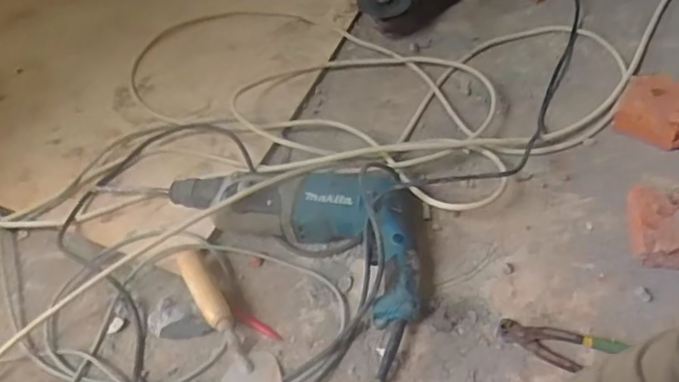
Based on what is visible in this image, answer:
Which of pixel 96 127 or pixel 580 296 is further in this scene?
pixel 96 127

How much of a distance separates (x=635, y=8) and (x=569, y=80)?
239 millimetres

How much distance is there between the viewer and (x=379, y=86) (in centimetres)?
100.9

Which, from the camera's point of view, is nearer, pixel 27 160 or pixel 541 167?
pixel 541 167

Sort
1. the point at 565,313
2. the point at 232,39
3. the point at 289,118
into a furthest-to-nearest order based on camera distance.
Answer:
the point at 232,39 > the point at 289,118 > the point at 565,313

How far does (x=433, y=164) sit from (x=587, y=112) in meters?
0.26

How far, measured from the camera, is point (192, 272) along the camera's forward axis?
2.492ft

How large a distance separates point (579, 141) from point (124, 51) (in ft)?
2.66

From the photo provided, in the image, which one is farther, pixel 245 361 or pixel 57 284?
pixel 57 284

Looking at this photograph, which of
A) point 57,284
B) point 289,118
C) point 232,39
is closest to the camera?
point 57,284

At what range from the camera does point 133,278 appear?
2.738 ft

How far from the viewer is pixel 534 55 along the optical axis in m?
1.00

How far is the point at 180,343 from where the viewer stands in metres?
0.78

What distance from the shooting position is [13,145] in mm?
1002

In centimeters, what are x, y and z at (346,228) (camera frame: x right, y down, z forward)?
(1.0, 5.0, 80.2)

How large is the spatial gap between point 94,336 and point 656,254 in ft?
2.35

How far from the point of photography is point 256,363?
0.75 meters

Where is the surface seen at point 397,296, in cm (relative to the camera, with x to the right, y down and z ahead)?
(7.0, 12.8, 72.2)

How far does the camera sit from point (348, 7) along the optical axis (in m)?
1.12

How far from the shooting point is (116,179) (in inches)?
36.30

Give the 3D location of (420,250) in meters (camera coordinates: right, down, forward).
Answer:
(0.107, 0.078, 0.790)

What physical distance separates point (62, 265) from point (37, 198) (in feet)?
0.47

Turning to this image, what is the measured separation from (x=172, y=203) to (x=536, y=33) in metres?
0.67
